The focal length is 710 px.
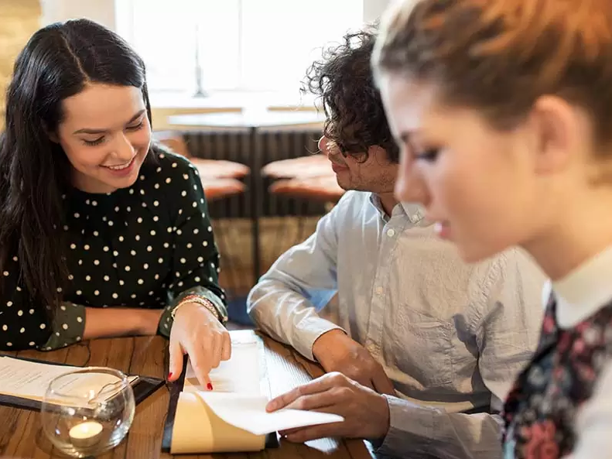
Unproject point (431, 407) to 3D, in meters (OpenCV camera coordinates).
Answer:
(0.21, 0.29, 1.18)

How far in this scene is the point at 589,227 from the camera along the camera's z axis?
0.64 m

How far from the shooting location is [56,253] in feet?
4.77

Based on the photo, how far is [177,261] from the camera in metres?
1.63

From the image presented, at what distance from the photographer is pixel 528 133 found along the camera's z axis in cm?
60

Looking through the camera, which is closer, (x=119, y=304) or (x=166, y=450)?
(x=166, y=450)

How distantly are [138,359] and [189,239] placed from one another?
0.40 meters

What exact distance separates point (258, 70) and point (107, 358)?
3535 mm

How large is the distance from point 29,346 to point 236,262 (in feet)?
10.0

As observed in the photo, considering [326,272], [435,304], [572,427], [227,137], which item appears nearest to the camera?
[572,427]

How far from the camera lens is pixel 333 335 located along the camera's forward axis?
1.33 m

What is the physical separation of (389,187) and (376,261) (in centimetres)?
16

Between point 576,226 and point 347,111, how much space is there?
0.74 meters

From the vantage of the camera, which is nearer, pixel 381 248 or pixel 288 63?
pixel 381 248

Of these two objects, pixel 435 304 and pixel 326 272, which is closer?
pixel 435 304

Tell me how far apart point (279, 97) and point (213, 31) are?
60 cm

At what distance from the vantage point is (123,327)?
143 cm

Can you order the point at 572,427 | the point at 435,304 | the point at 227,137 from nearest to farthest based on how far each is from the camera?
the point at 572,427 < the point at 435,304 < the point at 227,137

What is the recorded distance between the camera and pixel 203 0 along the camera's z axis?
4431 millimetres

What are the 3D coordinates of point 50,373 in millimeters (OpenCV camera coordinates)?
(-449, 253, 1232)

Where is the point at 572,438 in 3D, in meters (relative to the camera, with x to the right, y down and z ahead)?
(0.24, 0.19, 0.65)

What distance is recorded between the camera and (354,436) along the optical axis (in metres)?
1.05

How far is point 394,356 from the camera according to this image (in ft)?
4.52
